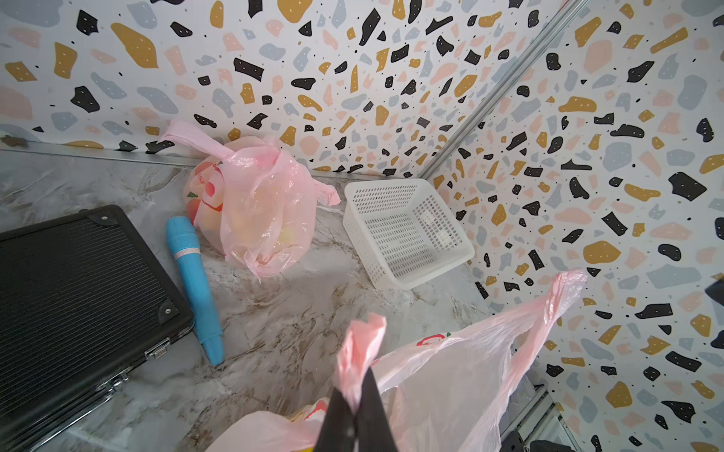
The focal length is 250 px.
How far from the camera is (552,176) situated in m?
0.69

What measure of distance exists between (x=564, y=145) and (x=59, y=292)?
39.49 inches

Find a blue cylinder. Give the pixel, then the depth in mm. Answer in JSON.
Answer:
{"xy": [193, 281], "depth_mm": 396}

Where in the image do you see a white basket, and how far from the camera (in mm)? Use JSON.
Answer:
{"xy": [407, 231], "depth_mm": 769}

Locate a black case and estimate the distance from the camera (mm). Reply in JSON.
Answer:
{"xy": [78, 297], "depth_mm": 299}

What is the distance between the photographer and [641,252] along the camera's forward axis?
0.57 meters

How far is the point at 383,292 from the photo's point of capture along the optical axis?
2.003 feet

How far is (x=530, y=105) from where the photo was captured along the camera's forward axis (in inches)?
28.17

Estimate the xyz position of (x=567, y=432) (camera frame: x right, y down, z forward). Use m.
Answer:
(0.561, 0.493, 0.674)

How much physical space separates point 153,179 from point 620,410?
1.14 m

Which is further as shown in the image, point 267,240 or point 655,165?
point 655,165

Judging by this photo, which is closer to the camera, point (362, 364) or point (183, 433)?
point (362, 364)

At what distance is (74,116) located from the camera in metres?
0.41

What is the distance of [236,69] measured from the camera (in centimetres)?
45.1

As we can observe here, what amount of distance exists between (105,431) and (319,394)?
0.27m

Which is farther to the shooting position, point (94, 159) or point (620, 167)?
point (620, 167)

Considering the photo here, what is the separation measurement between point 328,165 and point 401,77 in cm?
28.7

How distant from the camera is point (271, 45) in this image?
1.460 ft

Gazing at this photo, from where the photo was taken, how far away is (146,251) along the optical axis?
1.191ft

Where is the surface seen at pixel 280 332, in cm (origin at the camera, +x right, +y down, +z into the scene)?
(-13.7, 16.1, 45.1)
